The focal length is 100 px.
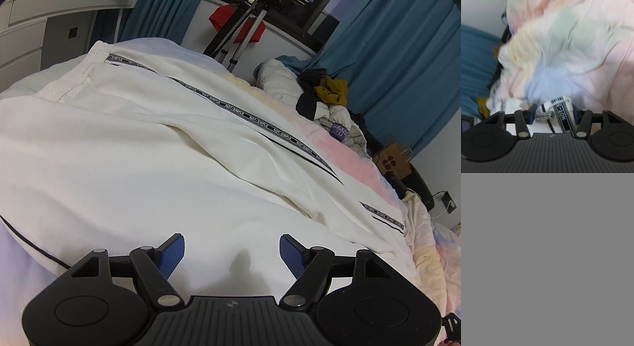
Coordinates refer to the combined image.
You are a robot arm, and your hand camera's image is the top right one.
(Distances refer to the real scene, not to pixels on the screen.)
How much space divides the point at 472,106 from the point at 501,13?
4.777 ft

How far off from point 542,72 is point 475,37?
1.791 meters

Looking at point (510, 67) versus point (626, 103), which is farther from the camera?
point (510, 67)

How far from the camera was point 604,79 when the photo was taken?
127 mm

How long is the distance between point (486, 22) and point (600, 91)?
1828mm

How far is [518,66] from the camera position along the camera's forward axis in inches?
16.47

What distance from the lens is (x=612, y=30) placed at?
4.02 inches

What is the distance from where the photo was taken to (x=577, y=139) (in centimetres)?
5.4

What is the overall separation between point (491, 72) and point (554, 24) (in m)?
1.614

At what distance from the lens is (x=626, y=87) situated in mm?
95

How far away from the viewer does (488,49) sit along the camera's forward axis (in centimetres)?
142.6

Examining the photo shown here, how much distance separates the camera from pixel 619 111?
100mm

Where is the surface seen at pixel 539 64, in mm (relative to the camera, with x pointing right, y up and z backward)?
(-24, 64, -287)

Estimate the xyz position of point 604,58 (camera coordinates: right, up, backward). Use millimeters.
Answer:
(82, 40, -122)

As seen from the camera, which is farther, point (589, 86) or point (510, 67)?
point (510, 67)

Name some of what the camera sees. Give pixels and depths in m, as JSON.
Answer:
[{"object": "bunched trouser cuff", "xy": [561, 110], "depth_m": 0.119}]

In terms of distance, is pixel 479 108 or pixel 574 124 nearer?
pixel 574 124

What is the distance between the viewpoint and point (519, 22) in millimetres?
413
